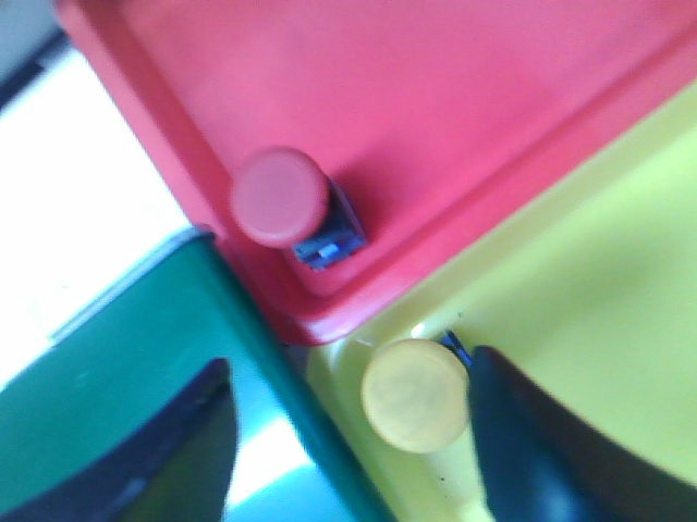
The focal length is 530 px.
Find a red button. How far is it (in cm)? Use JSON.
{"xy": [281, 187], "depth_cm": 19.9}
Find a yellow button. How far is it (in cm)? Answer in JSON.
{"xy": [415, 381], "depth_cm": 18.4}
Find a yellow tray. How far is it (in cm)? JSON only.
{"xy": [579, 287], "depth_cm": 24.6}
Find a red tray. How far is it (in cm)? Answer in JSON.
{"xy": [443, 111], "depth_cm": 26.7}
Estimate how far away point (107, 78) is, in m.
0.281
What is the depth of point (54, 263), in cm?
31.4
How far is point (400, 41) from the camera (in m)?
0.276
